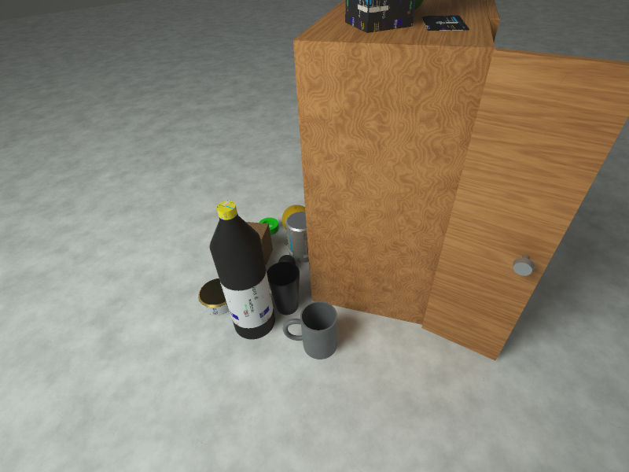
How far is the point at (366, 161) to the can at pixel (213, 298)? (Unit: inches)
18.1
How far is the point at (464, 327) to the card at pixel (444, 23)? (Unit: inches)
20.2
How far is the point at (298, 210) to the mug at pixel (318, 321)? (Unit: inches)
12.8
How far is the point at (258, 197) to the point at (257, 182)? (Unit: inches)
3.4
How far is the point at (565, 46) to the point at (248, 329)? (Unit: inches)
100.1
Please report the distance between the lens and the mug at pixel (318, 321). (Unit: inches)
29.5
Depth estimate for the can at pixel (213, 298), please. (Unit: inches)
31.6
